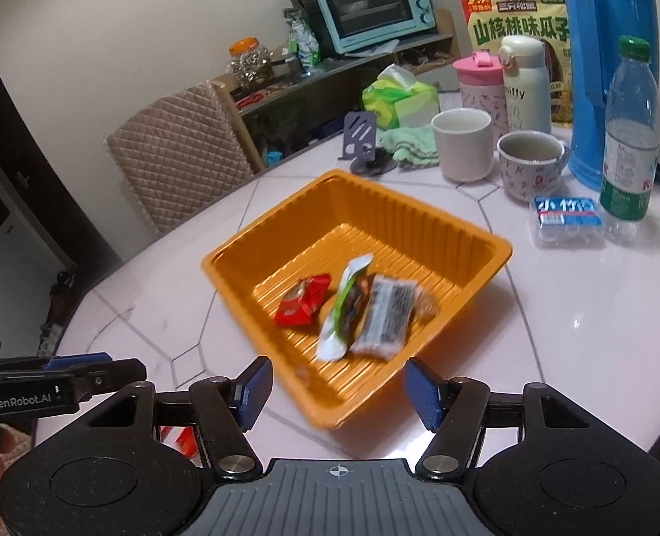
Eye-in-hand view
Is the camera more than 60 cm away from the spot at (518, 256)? nope
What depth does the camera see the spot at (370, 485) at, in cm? 5.1 cm
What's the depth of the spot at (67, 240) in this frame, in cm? 250.1 cm
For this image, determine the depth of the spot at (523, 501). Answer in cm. 4.1 cm
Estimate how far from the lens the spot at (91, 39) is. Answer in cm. 87.7 cm
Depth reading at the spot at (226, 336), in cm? 40.0 cm
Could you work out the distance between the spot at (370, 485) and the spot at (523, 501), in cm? 2.7 cm
